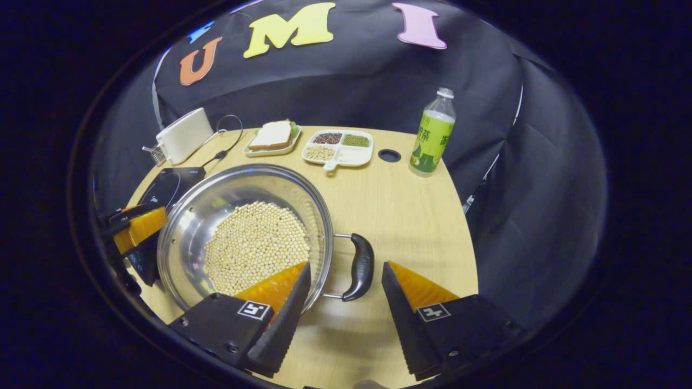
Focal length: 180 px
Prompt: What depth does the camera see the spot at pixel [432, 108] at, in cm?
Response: 23.8 centimeters

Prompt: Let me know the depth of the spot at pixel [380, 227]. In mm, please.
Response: 266 millimeters

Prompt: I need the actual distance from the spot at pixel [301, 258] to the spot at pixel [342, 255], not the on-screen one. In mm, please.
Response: 58 millimeters

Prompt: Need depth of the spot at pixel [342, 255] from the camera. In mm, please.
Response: 235 millimeters

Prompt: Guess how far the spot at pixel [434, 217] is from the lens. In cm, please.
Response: 27.6 centimeters

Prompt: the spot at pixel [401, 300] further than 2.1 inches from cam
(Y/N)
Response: Y

